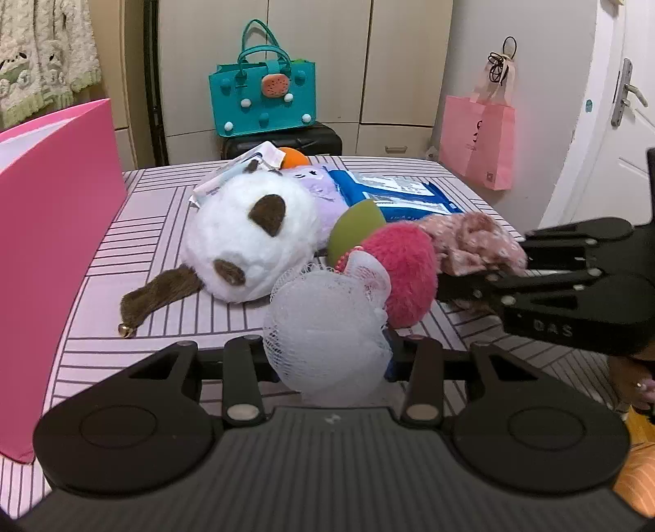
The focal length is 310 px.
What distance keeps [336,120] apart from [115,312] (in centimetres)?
103.5

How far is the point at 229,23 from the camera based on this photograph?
708mm

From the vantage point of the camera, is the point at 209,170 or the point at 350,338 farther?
the point at 209,170

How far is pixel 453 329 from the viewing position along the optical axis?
182mm

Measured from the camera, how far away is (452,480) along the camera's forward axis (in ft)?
0.122

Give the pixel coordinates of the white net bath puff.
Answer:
(328, 327)

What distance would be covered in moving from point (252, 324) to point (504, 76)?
3.221 feet

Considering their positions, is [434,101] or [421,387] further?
[434,101]

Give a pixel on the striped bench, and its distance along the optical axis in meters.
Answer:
[164,311], 0.169 meters

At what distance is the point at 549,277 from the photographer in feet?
0.429

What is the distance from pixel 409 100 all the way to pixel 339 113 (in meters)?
0.293

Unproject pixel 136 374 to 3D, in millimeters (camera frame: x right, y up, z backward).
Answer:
(-55, -34, -69)

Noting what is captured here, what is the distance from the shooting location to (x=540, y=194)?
0.704 metres

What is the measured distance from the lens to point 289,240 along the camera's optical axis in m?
0.155

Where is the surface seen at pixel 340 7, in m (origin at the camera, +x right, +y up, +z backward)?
(0.032, 0.807, -0.771)

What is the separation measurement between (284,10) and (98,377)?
103.3 centimetres

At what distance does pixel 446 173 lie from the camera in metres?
0.392

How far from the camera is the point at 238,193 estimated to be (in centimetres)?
14.9

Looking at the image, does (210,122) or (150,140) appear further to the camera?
(150,140)

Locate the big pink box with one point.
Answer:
(53, 254)
